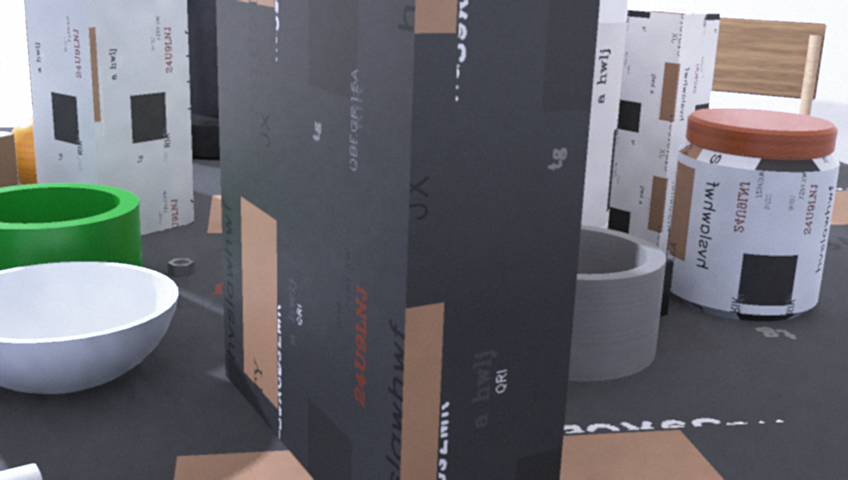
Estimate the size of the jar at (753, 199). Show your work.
Physical size ≈ 11.8 cm
Opposite edges: (740, 319), (763, 109)
Size in the image = √((763 - 740)² + (319 - 109)²) = 211 px
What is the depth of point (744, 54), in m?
2.46
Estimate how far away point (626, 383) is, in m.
0.44
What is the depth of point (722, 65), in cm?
249.3
